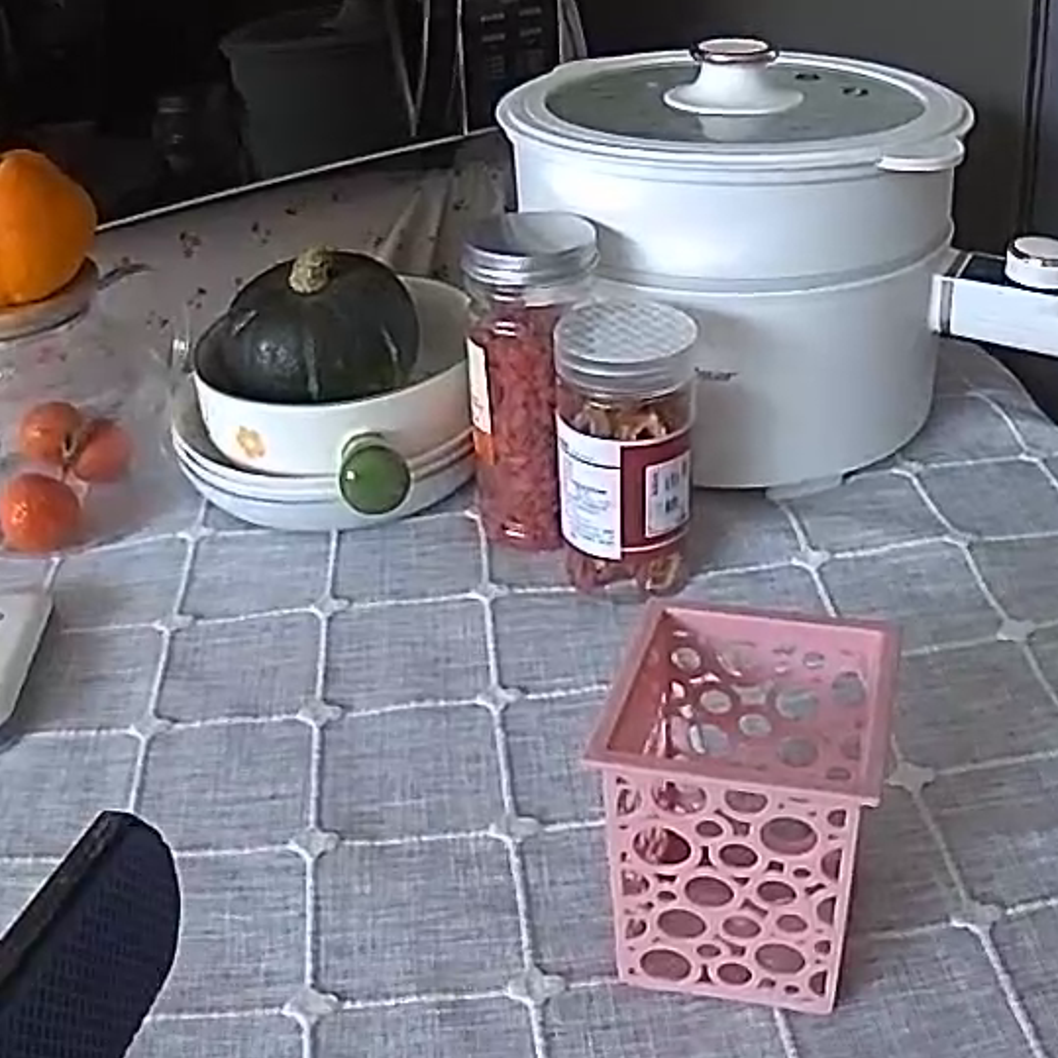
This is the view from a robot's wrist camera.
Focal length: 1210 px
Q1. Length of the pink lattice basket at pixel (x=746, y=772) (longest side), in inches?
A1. 4.6 inches.

